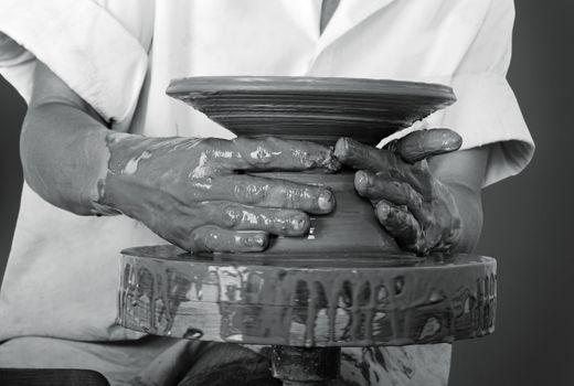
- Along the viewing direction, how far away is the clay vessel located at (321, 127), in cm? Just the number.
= 120.9
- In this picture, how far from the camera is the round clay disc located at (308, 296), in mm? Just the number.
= 1117
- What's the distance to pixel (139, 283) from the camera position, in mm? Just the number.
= 1184
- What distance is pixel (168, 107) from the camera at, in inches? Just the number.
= 64.3
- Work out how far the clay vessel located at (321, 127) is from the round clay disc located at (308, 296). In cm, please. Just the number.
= 16.3
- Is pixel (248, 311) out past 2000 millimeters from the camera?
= Nope
